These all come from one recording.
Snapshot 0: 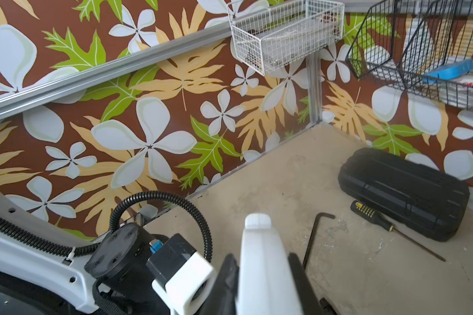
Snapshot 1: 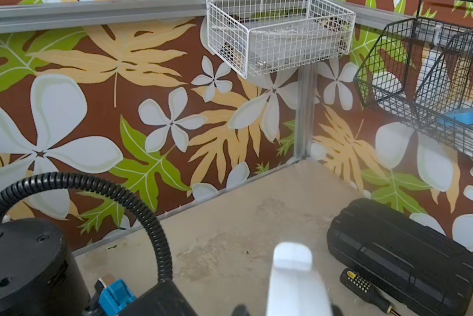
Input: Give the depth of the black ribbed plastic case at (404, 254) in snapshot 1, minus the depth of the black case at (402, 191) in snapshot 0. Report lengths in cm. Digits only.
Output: 7.3
